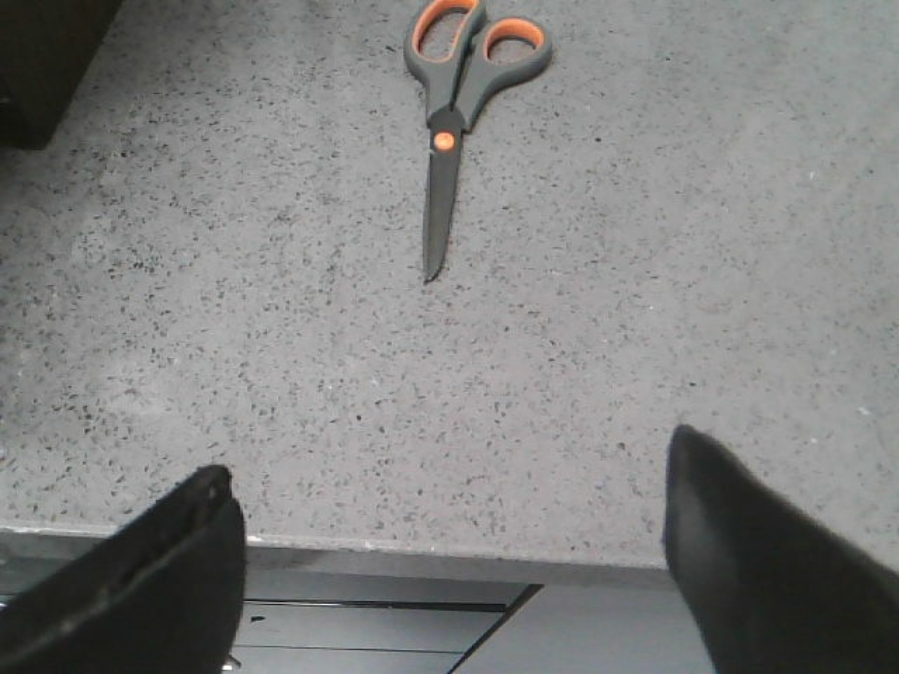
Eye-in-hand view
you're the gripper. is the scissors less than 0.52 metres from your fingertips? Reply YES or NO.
YES.
